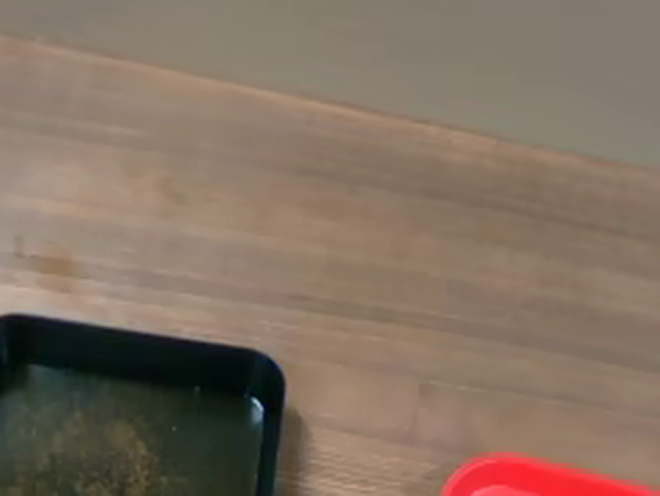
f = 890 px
Q1. Estimate how far from the lens point x=647, y=34 is. Report lengths in cm. Leave out the unit.
A1. 70.4

Q2. Point x=39, y=184 — depth in cm? Leave out the unit.
A2. 65.4

Q3. How far is point x=390, y=171 from me, looking through this camera in cm? Leave out the unit.
A3. 73.2

Q4. which one closer to camera, point x=119, y=327 or point x=184, y=28?
A4. point x=119, y=327

Q5. Point x=647, y=34 and point x=625, y=371: distance in cm? Leave out the unit.
A5. 26.6

Q6. So how far away from us is point x=625, y=371 in this picture in cm? Leave out the unit.
A6. 62.8

Q7. How far back from the lens is point x=182, y=209 in cm? Leave out the unit.
A7. 66.0

